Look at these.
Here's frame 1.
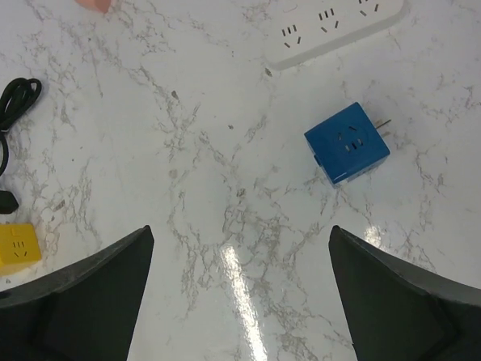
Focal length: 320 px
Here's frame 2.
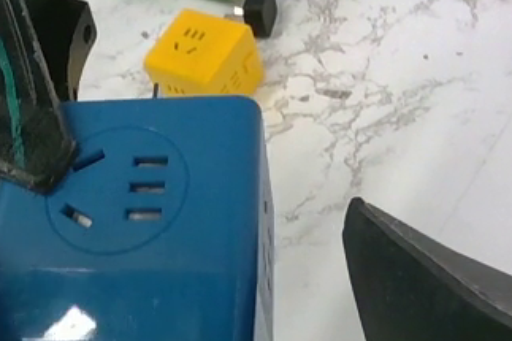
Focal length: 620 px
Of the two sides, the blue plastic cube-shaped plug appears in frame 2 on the left.
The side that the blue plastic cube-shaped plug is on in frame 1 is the right.
